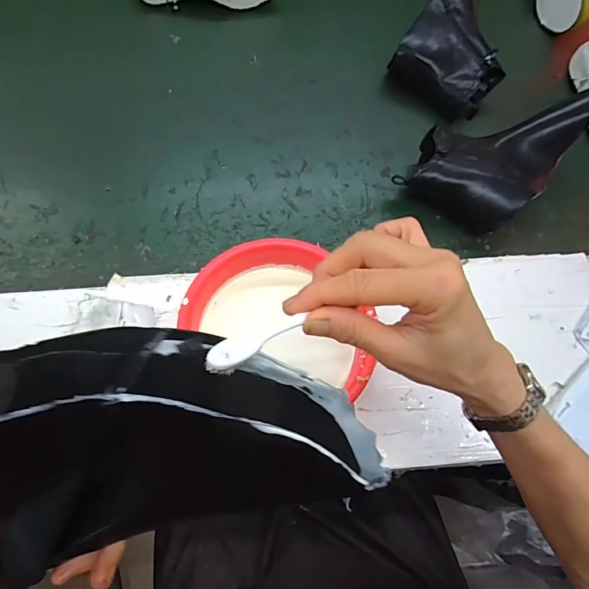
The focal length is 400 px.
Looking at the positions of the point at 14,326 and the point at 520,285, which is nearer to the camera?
the point at 14,326

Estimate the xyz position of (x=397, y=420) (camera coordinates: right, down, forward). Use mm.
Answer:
(114, 142, 435)

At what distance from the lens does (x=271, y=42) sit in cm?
69.6

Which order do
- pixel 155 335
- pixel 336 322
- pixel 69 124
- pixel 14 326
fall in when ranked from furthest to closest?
pixel 69 124
pixel 14 326
pixel 336 322
pixel 155 335

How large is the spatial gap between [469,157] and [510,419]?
1.342ft

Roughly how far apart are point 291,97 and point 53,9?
42.8cm

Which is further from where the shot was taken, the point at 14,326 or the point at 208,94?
the point at 208,94

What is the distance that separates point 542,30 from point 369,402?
2.517 feet

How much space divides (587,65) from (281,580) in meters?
0.854

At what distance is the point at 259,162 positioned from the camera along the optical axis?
59.8 centimetres

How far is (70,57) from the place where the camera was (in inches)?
25.59

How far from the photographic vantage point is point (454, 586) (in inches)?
16.01

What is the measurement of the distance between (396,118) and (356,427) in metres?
0.538

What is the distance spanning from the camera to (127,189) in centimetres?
56.2

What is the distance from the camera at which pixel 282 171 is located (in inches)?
23.26

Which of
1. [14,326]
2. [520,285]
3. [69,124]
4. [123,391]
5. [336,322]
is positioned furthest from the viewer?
[69,124]

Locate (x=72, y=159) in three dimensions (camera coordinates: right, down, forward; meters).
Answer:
(-0.321, -0.189, 0.579)

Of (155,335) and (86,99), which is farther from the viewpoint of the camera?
(86,99)

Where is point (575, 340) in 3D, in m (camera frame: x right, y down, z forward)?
(0.333, 0.058, 0.485)

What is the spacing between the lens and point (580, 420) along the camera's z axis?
17.48 inches

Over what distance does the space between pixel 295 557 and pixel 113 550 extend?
0.255m

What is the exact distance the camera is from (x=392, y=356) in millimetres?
238

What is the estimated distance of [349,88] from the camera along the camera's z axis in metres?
0.653
